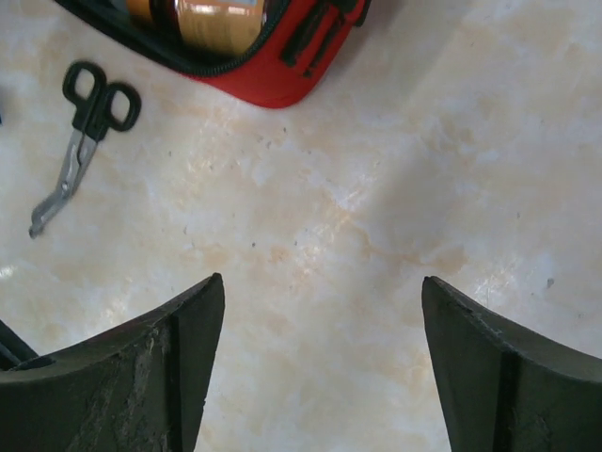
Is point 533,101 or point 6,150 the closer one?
point 533,101

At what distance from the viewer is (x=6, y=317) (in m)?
0.366

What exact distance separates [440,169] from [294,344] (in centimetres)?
15.2

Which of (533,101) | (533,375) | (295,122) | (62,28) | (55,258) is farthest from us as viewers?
(55,258)

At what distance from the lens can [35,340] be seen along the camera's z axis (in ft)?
1.176

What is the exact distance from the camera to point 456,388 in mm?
107

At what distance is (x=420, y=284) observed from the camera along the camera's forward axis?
9.89 inches

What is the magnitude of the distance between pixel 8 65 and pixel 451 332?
37.8 centimetres

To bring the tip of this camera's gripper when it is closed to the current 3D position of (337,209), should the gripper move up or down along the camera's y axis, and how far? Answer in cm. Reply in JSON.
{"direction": "up", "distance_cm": 3.2}

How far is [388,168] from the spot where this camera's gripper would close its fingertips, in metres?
0.125

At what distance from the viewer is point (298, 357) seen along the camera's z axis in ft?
0.932

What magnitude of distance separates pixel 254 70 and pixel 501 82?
14.0 cm

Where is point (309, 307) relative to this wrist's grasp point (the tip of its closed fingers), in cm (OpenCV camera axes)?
(-0.2, 3.4, 12.8)

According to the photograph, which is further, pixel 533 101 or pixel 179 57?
pixel 533 101

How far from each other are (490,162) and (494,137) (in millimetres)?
14

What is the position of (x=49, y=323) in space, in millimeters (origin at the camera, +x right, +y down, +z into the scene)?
(-208, 81, 351)

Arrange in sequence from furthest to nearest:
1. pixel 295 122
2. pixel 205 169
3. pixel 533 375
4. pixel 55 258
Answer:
pixel 55 258 → pixel 205 169 → pixel 295 122 → pixel 533 375

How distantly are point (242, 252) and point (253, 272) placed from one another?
16mm

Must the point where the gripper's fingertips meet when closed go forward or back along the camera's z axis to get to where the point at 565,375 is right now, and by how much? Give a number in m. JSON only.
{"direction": "back", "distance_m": 0.088}

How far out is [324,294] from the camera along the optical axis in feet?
0.893

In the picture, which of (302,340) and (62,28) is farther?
(62,28)

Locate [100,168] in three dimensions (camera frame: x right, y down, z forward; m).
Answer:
(-0.149, -0.043, 0.316)

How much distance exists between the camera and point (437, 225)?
244mm

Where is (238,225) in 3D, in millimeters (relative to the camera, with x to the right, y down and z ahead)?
(-42, 0, 286)

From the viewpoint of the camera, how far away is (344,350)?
0.894 ft

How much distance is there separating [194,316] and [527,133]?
0.206 metres

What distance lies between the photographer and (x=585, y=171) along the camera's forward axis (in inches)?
8.46
